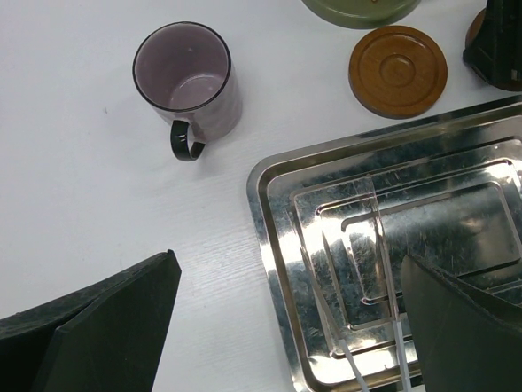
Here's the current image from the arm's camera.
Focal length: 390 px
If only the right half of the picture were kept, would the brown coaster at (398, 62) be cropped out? No
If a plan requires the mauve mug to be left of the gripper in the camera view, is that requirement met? Yes
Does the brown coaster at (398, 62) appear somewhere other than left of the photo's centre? Yes
